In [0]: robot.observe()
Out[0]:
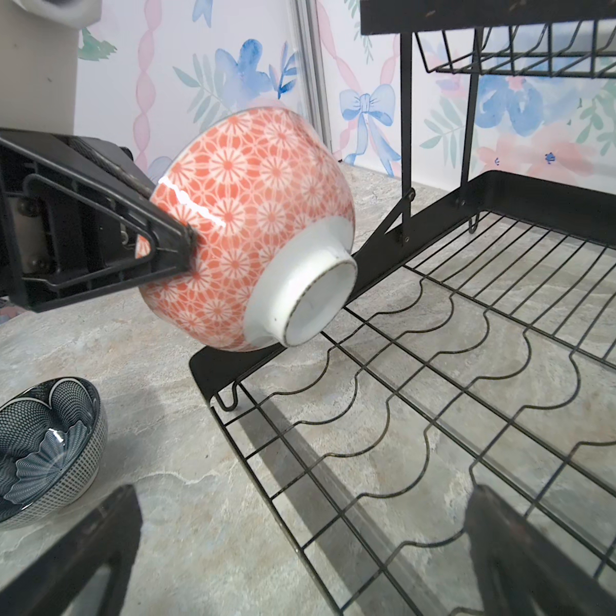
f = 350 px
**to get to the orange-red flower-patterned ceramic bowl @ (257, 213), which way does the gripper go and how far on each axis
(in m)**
left: 0.020, then up: 0.060, then forward: 0.068

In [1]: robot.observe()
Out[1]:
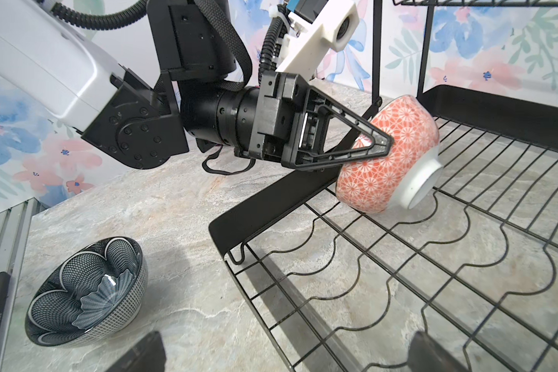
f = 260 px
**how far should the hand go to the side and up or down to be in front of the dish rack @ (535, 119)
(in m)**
right: 0.303, then up: 0.027

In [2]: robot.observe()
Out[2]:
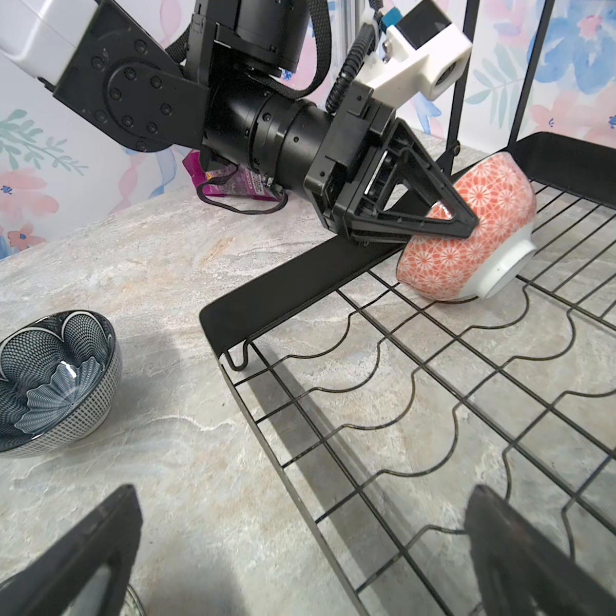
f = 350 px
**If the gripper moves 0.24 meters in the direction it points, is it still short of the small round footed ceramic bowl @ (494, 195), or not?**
No.

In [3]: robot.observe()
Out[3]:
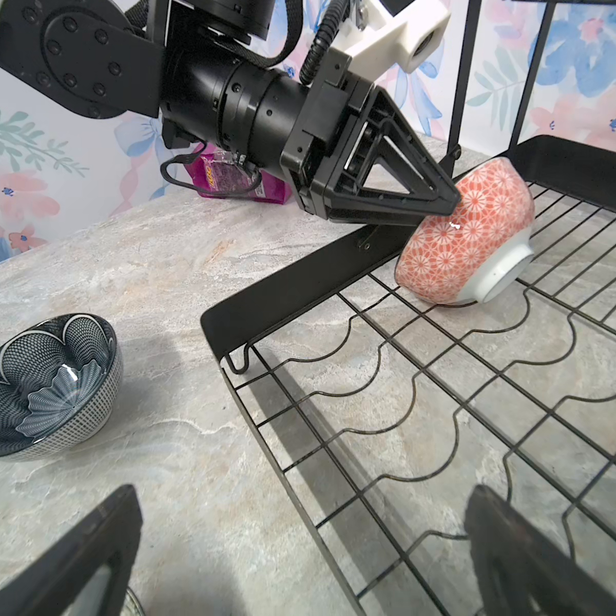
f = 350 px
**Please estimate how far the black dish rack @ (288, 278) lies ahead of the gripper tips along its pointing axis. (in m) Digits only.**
0.201

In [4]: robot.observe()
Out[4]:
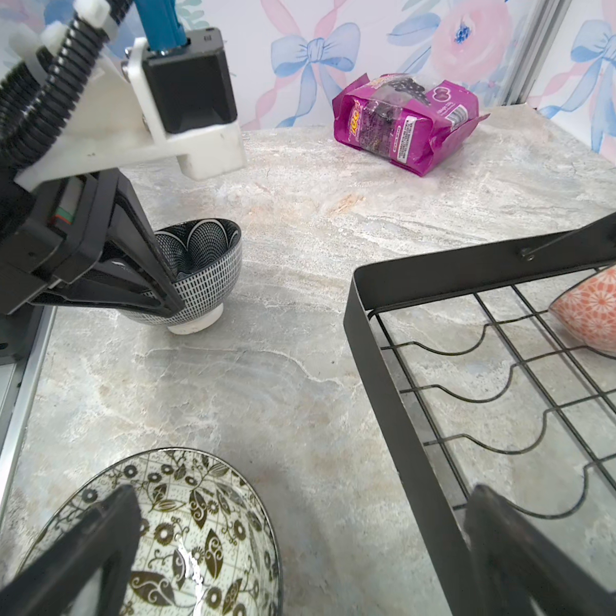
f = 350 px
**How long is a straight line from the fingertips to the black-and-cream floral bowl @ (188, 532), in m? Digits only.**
0.153

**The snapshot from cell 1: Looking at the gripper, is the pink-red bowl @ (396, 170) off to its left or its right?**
right

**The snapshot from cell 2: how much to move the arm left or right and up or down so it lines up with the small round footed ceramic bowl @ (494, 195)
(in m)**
right: 0.127, then up: 0.047

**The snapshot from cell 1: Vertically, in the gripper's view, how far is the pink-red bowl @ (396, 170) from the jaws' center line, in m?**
up: 0.010

